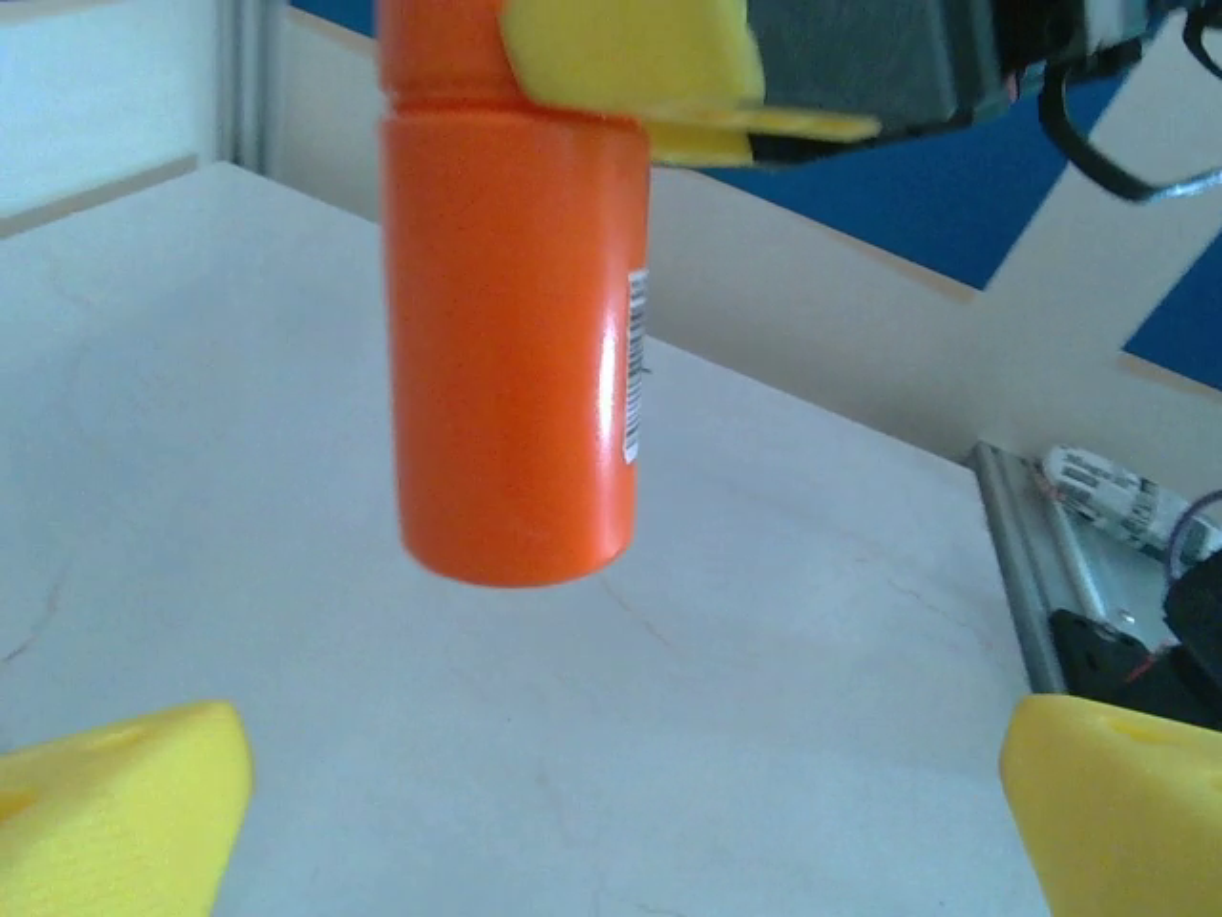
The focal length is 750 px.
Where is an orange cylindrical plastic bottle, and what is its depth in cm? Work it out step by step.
Pixel: (516, 201)
Edge pixels: (513, 75), (527, 585)
Apparent size = sqrt((527 - 513)^2 + (585 - 75)^2) = 510 px
Actual size ≈ 9.1 cm
Depth = focal length * actual size / apparent size = 750 * 9.1 / 510 = 13.4 cm
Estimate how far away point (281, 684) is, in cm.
31.1
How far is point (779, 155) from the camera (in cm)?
16.7
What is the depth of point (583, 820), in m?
0.306
